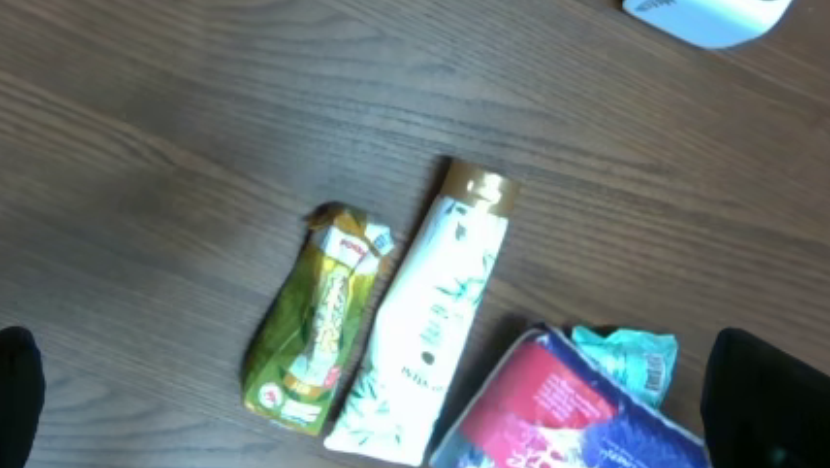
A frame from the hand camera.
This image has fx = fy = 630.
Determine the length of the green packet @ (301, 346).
13.6 cm.
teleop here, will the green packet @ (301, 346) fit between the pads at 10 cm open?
Yep.
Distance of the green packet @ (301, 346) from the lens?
38.4 cm.
